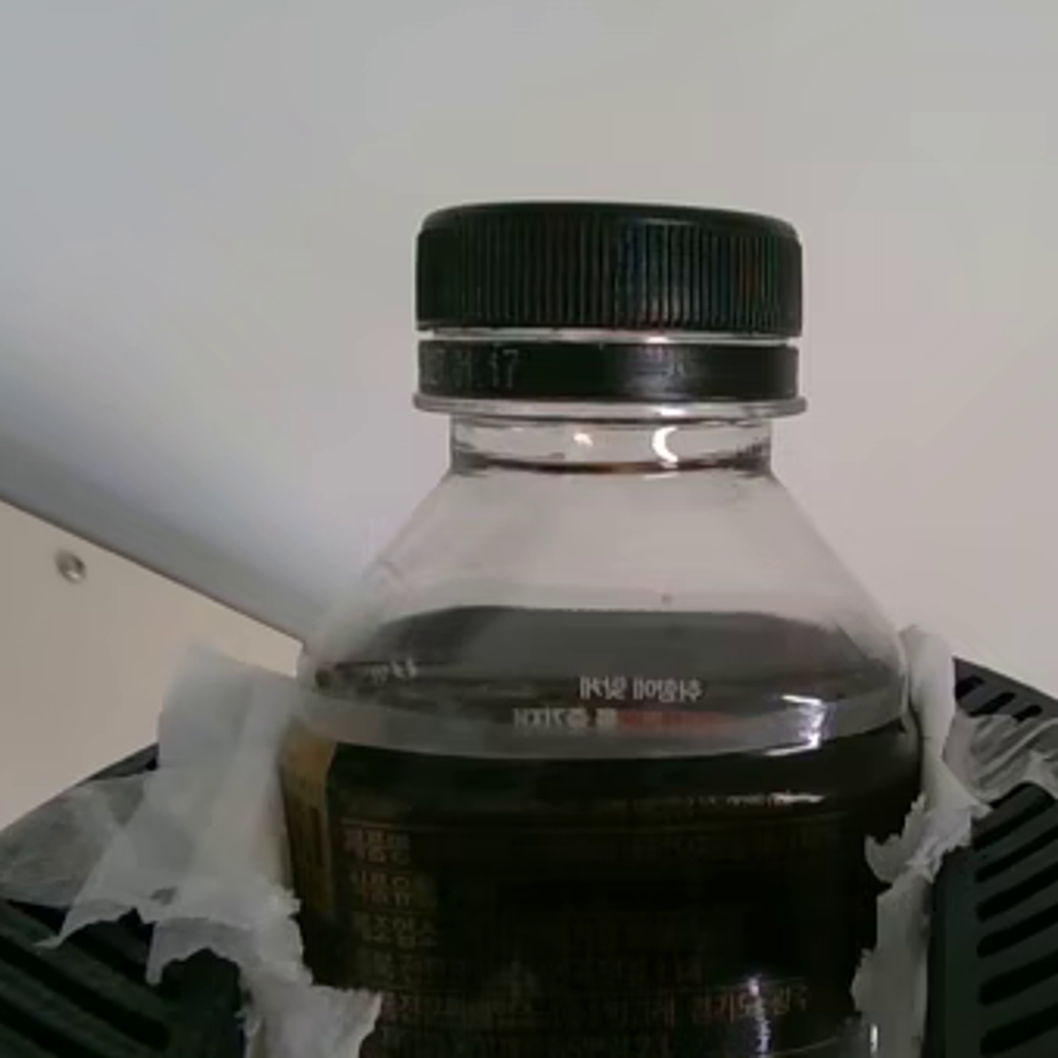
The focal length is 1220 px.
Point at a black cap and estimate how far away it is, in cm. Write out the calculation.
Pixel: (603, 269)
Edge pixels: (608, 204), (608, 401)
Size in the image = 401 - 204 = 197 px
Actual size ≈ 1.6 cm
Distance from the camera = focal length · actual size / size in the image = 1220 · 1.6 / 197 = 9.9 cm
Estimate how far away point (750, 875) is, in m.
0.092
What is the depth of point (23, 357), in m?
0.506
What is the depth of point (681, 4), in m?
0.403
